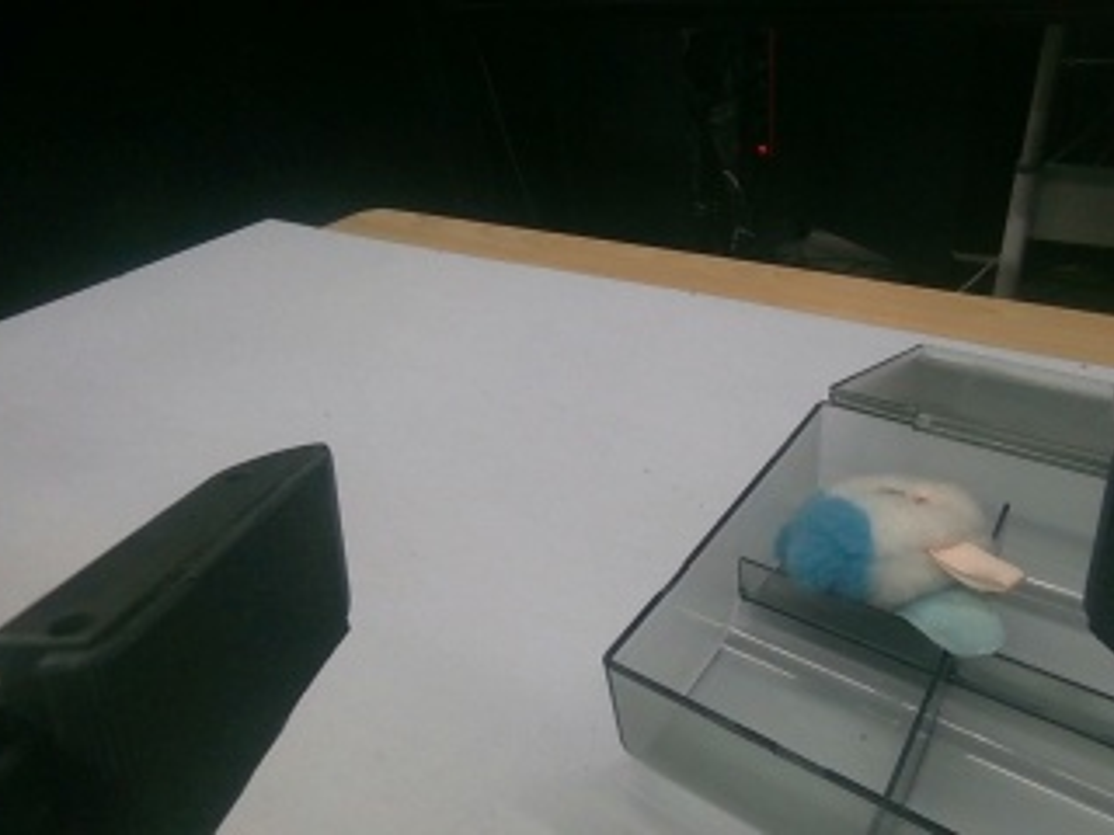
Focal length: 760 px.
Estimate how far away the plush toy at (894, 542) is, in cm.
19.1
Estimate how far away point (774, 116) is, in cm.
202.8
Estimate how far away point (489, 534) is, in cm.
27.3
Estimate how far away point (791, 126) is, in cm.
205.0
